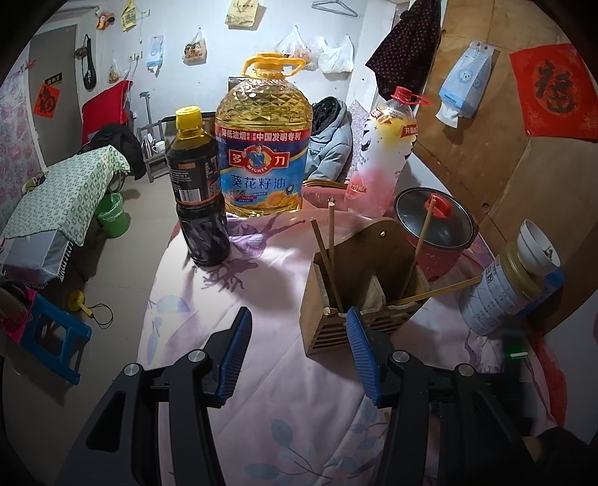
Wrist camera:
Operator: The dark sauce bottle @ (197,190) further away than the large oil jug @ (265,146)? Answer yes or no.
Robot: no
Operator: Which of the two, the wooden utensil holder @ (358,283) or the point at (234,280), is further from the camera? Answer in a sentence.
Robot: Comparing how far the wooden utensil holder @ (358,283) and the point at (234,280) are from the camera, the farther is the point at (234,280).
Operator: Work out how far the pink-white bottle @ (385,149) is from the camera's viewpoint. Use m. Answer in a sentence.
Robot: Judging by eye, the pink-white bottle @ (385,149) is 0.37 metres from the camera.
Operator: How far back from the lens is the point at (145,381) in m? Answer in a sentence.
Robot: Seen from the camera, the point at (145,381) lies at a depth of 0.06 metres.
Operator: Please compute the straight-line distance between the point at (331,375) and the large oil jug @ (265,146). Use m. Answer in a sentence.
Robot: Going straight from the point at (331,375) to the large oil jug @ (265,146) covers 0.36 metres.
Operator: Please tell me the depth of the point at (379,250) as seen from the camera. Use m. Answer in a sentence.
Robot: The point at (379,250) is at a depth of 0.26 metres.
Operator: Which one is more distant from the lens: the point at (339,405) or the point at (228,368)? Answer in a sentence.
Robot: Between the point at (228,368) and the point at (339,405), the one that lies farther from the camera is the point at (339,405).
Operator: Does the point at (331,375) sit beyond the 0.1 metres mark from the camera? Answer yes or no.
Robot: yes
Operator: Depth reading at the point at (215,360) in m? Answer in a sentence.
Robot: Along the camera's viewing axis, the point at (215,360) is 0.08 metres out.
